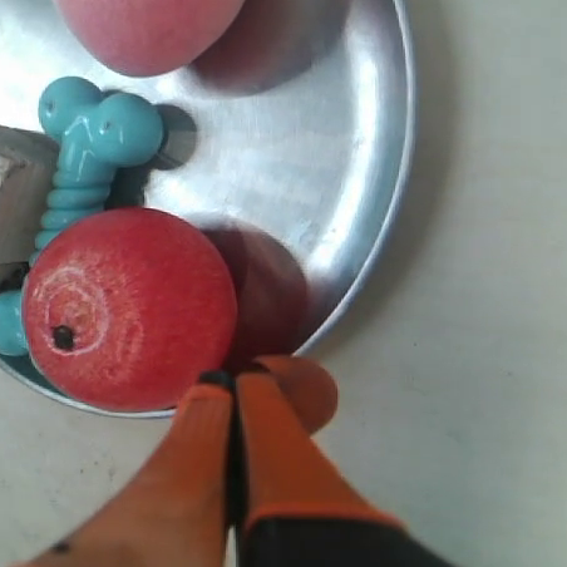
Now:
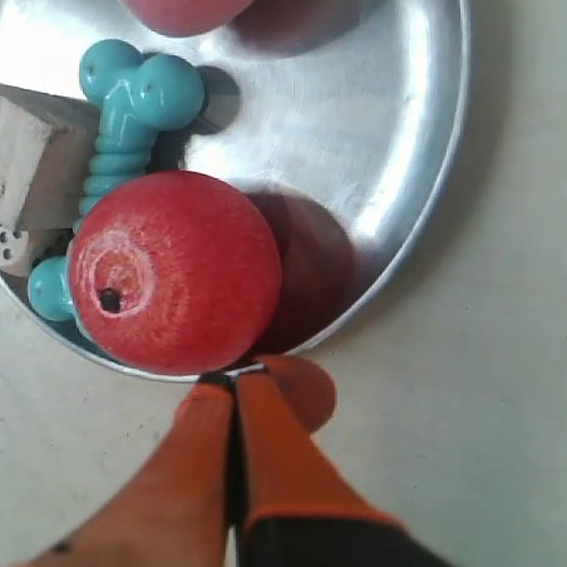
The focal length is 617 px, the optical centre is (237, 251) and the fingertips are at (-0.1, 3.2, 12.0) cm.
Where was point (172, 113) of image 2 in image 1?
[131, 150]
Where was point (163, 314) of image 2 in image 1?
[117, 351]
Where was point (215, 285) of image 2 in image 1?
[170, 322]
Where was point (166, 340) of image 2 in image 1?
[119, 378]
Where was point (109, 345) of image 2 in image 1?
[62, 383]
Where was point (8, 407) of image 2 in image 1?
out of view
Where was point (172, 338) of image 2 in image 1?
[126, 375]
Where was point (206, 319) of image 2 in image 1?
[160, 356]
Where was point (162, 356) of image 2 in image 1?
[115, 394]
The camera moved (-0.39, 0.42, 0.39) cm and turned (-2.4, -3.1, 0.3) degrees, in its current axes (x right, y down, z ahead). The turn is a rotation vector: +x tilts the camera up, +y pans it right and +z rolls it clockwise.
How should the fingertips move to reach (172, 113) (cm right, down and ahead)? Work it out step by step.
Same point in image 1: (131, 150)
Lens distortion: small
With the camera's turn undone = (131, 150) rotated by (2.4, 3.1, -0.3) degrees = (164, 125)
Parallax in y = 125 - 113 = 12 px
Pixels from centre = 125 - 251 = -126 px
Depth = (focal length · move down - pixels from centre · move ahead) / parallax = (617 · 0.42 - (-126) · 0.39) / 12 = (259.14 - (-49.14)) / 12 = 308.28 / 12 = 25.7 cm
Right of the camera = (x - centre x) · depth / focal length = (172 - 237) · 25.7 / 617 = -2.7 cm
Down from the camera = (y - centre y) · depth / focal length = (113 - 251) · 25.7 / 617 = -5.7 cm
Offset = (right, down, depth) - fingertips = (-2.7, -5.7, 25.7) - (-0.1, 3.2, 12.0) = (-2.6, -8.9, 13.7) cm
Between the fingers? no
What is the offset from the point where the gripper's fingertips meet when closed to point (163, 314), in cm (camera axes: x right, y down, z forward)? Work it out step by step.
Same point in image 1: (117, 351)
Lens distortion: small, but the point shifts too little to triangulate reliably
Depth by eye ≈ 21.0 cm
Right of the camera = (x - centre x) · depth / focal length = (163 - 237) · 21.0 / 617 = -2.5 cm
Down from the camera = (y - centre y) · depth / focal length = (314 - 251) · 21.0 / 617 = 2.1 cm
Offset = (right, down, depth) - fingertips = (-2.5, 2.1, 21.0) - (-0.1, 3.2, 12.0) = (-2.4, -1.1, 9.0) cm
Between the fingers? no
